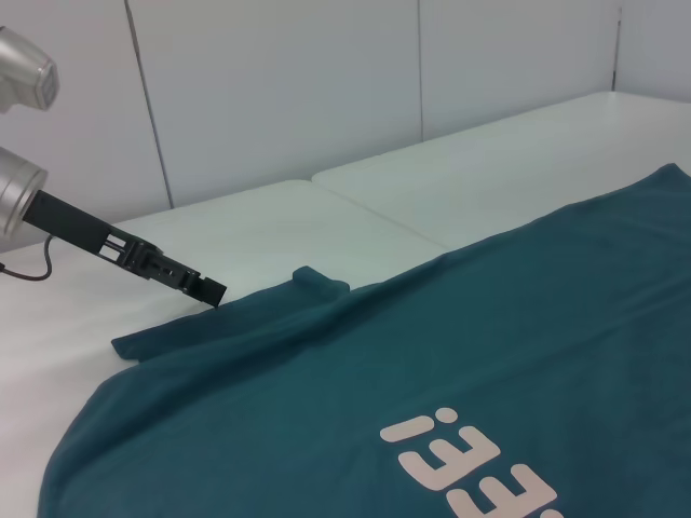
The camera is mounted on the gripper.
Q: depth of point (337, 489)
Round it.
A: 36 cm
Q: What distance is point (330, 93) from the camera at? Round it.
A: 90 cm
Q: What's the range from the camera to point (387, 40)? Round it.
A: 91 cm
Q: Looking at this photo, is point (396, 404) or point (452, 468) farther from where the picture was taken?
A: Point (396, 404)
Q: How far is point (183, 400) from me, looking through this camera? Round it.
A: 44 cm
